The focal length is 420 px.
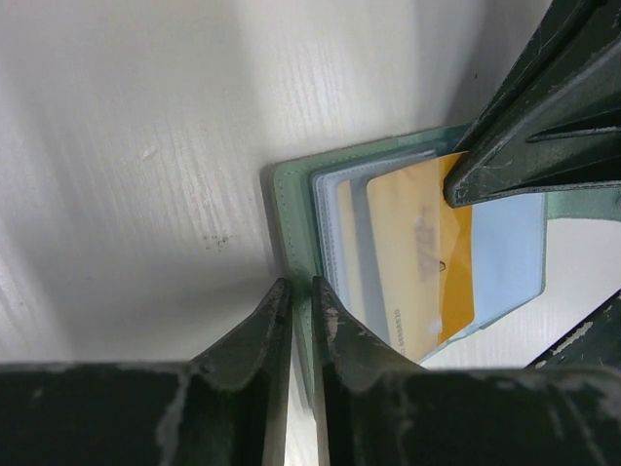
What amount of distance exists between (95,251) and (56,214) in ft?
0.045

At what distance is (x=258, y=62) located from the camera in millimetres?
132

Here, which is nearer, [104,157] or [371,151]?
[104,157]

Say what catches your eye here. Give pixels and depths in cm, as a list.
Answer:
- cover (301, 292): 15.1 cm
- yellow-orange credit card (417, 252): 16.9 cm

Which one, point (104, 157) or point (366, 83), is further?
point (366, 83)

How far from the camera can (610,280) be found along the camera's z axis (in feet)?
0.970

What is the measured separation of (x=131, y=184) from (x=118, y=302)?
0.035 meters

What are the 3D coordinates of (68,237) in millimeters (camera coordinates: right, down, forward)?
(-65, 1, 112)

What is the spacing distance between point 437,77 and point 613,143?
0.232ft

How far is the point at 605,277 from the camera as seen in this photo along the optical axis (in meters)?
0.291

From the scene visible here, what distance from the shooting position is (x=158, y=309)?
0.422ft

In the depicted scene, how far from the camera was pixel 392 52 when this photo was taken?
0.159 meters

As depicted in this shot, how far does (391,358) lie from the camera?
0.080 m

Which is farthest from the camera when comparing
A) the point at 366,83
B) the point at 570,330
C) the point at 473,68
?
the point at 570,330

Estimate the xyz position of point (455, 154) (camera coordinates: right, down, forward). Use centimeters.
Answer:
(5.8, -3.1, 16.8)

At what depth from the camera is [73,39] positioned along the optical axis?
0.345ft

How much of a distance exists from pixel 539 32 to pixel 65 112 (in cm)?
15.7

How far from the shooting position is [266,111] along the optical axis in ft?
0.448
